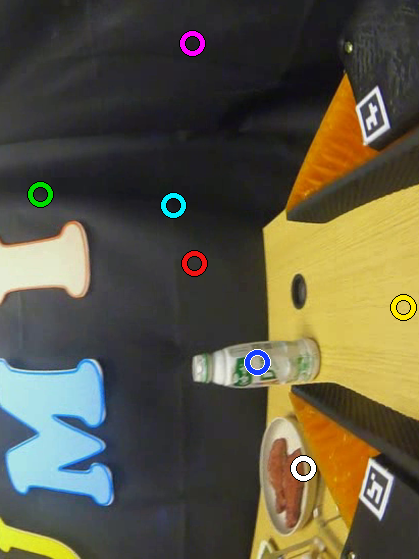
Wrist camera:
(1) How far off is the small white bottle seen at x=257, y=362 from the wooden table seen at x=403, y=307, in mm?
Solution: 223 millimetres
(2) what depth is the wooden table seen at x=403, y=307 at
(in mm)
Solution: 268 millimetres
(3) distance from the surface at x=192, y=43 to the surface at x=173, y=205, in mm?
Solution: 345 millimetres
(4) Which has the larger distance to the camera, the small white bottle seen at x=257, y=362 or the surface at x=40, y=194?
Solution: the surface at x=40, y=194
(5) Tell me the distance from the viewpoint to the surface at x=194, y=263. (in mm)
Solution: 688 millimetres
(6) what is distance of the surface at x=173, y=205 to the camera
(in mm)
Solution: 702 millimetres
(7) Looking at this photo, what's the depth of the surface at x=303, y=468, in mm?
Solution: 434 millimetres
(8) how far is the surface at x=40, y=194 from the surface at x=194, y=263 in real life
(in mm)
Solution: 431 millimetres
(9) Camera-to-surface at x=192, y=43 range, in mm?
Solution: 485 millimetres
